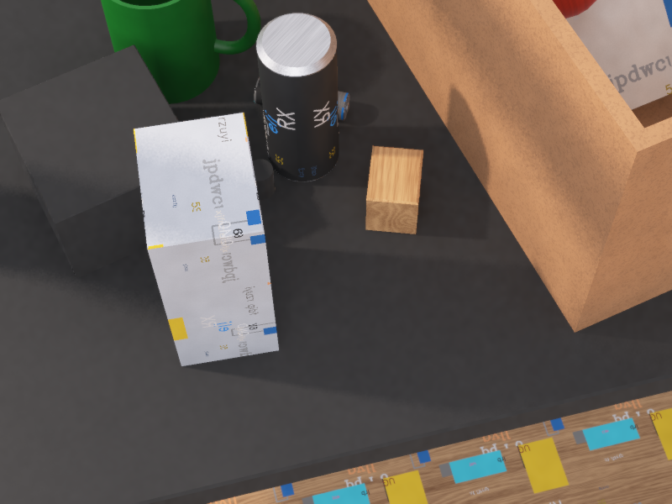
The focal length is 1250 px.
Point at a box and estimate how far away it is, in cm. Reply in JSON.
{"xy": [207, 237], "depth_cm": 71.3}
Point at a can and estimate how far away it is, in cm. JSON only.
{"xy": [300, 95], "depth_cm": 82.6}
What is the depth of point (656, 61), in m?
0.889
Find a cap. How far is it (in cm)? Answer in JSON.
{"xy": [264, 178], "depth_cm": 89.4}
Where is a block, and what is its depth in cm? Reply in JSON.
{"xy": [394, 190], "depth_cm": 86.8}
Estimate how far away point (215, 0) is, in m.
1.010
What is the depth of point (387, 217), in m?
0.883
